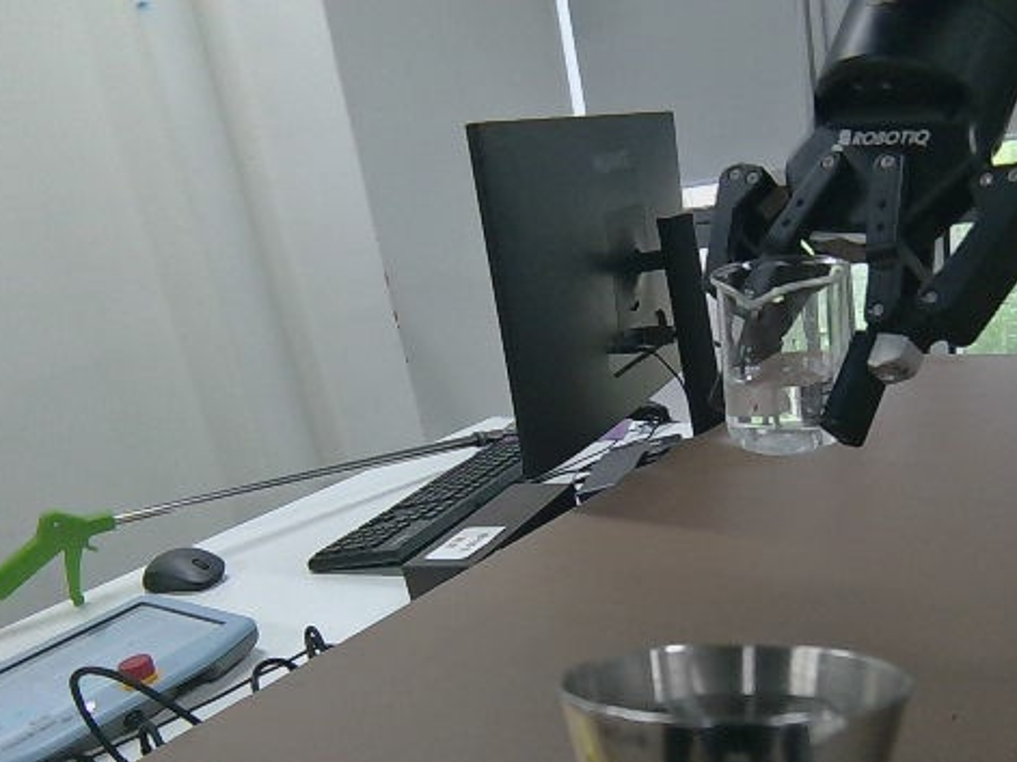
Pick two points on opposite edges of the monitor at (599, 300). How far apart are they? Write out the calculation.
Actual size ≈ 31.3 cm
Endpoints: (568, 118), (620, 420)
Apparent size = sqrt((620 - 568)^2 + (420 - 118)^2) = 306 px
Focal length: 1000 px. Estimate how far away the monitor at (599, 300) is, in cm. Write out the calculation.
Distance = focal length * actual size / apparent size = 1000 * 31.3 / 306 = 102.3 cm
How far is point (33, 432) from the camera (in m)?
2.381
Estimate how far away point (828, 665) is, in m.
0.150
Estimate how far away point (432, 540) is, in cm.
119.5
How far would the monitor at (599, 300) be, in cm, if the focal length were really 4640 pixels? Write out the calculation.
Distance = focal length * actual size / apparent size = 4640 * 31.3 / 306 = 474.6 cm
